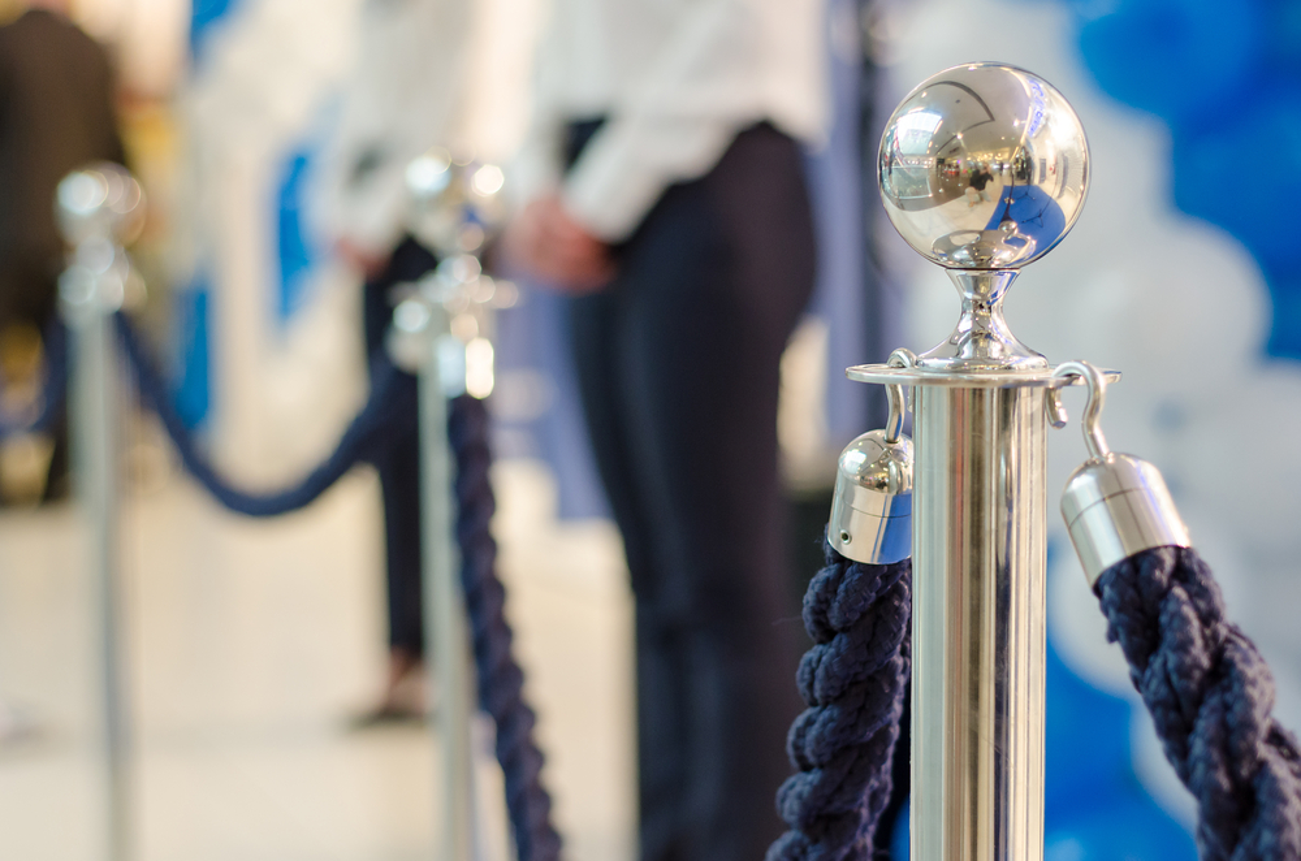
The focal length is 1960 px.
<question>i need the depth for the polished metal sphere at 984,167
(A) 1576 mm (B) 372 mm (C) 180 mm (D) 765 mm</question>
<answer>D</answer>
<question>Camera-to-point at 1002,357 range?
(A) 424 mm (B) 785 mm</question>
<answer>B</answer>
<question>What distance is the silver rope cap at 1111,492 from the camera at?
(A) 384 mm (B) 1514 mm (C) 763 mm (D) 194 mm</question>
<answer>C</answer>
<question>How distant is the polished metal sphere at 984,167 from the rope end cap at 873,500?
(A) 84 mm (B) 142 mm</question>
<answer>B</answer>
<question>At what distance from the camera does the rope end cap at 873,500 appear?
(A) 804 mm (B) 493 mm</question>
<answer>A</answer>
